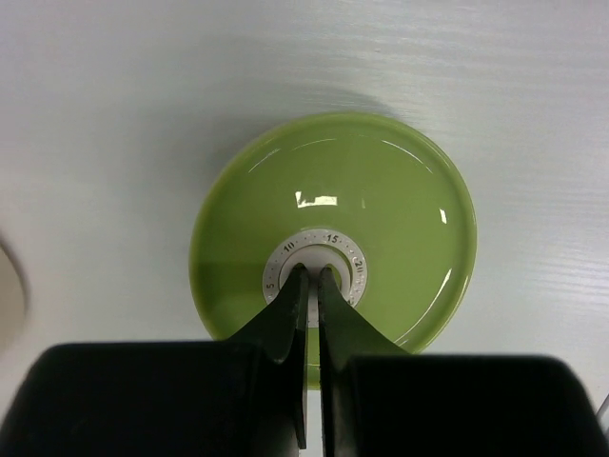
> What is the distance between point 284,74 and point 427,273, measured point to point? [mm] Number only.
100
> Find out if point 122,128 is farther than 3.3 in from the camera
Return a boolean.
True
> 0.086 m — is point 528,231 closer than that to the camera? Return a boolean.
False
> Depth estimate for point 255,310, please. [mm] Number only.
149
